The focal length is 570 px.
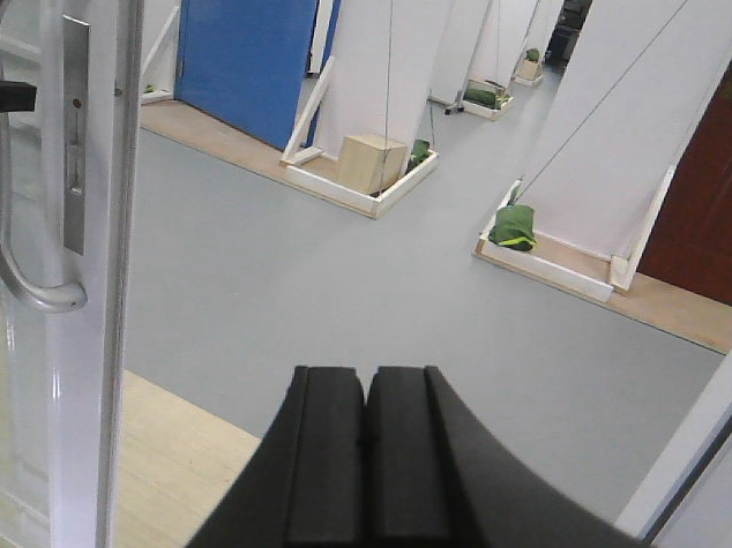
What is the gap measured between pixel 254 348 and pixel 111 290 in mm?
1194

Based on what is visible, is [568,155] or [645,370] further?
[568,155]

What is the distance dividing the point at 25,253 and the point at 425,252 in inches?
86.79

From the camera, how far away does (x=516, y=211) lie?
9.509 feet

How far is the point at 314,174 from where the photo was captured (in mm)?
3121

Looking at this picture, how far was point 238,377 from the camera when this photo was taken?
1661 mm

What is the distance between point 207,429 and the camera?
1.468 meters

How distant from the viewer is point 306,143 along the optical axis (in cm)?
343.1

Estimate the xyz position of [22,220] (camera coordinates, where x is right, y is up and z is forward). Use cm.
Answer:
(-32.7, 5.1, 54.9)

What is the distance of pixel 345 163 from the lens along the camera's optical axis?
2883 mm

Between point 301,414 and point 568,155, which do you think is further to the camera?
point 568,155

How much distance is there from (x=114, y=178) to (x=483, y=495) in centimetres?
55.9

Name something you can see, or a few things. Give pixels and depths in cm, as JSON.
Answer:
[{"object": "closed tan box", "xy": [371, 162], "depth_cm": 282.6}, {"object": "green bag", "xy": [513, 225], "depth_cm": 274.6}]

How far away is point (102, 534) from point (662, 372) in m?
2.070

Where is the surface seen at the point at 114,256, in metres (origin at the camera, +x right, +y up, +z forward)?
(-0.262, 0.018, 0.601)

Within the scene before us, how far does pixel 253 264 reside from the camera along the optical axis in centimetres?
221.5

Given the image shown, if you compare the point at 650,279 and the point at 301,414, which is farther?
the point at 650,279

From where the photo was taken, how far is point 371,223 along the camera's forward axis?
281.6 centimetres
